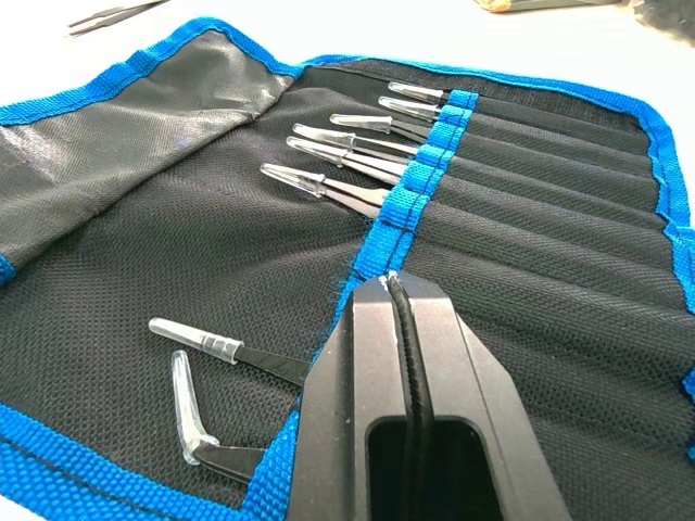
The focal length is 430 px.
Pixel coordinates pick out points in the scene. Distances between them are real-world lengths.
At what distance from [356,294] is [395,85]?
0.486 ft

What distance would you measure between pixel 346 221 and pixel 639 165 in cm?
11.3

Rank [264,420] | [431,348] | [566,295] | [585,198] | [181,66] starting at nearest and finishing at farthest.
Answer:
[431,348] < [264,420] < [566,295] < [585,198] < [181,66]

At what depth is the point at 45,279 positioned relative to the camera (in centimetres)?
11.4

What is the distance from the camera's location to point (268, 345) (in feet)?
0.342

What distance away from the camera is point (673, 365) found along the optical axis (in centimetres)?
9.3

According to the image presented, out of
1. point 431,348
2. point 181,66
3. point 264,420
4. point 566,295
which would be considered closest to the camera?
point 431,348

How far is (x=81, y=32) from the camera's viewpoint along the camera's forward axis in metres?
0.243

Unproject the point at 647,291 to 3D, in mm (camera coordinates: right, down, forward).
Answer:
(81, 8, 113)

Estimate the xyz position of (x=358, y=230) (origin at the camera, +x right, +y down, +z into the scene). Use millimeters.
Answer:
(4, -9, 127)

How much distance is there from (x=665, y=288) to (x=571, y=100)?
11.1 cm

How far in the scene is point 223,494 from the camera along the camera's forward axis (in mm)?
81

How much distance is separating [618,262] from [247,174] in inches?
4.92

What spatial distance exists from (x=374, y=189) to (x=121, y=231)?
78 millimetres

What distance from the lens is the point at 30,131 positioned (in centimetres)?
15.7

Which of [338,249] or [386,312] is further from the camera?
[338,249]

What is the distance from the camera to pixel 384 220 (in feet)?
0.409

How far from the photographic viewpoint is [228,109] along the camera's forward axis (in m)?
0.184

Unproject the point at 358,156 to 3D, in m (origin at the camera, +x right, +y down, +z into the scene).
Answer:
(0.004, -0.036, 0.150)

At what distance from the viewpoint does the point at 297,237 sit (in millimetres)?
127

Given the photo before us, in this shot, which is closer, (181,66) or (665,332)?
(665,332)

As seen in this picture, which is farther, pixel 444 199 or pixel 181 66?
pixel 181 66

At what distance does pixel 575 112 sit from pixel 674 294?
0.347 ft
